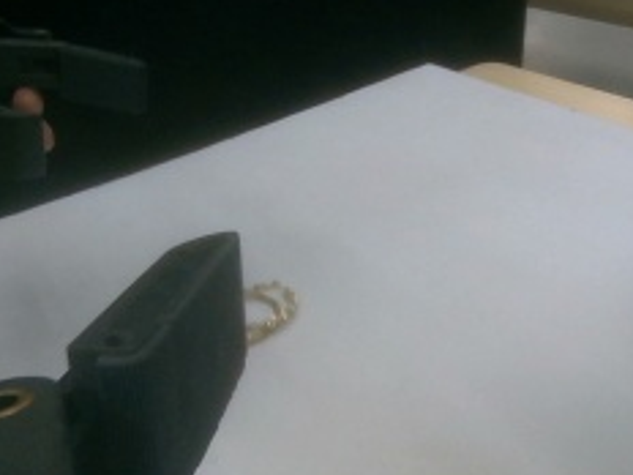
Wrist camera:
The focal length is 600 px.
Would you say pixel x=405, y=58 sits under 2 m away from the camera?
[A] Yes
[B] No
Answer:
A
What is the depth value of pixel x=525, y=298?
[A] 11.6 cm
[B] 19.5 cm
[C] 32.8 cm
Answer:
C
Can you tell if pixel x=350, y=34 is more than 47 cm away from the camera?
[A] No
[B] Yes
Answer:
B
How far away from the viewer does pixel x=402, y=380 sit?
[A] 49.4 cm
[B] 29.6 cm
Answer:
B
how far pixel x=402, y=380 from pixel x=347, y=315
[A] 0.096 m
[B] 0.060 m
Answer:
B
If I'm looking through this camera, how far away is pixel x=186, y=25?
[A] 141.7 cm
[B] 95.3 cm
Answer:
B
